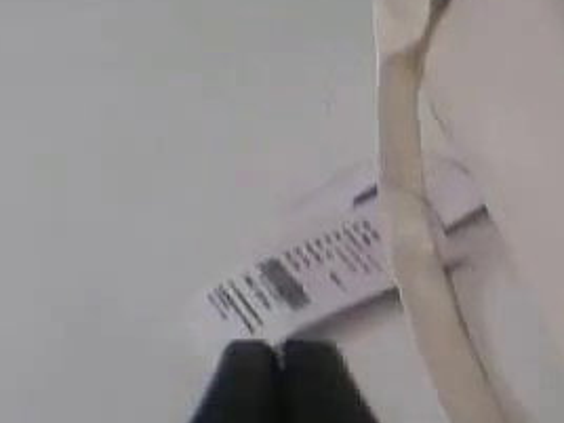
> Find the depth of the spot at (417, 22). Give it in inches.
~13.9 inches
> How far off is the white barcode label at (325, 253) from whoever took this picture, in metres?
~0.393 metres
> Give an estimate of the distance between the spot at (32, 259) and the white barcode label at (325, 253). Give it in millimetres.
~122 millimetres
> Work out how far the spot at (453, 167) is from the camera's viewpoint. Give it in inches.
~16.8 inches
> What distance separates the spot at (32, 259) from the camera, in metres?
~0.424 metres
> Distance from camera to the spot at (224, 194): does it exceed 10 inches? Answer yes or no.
yes
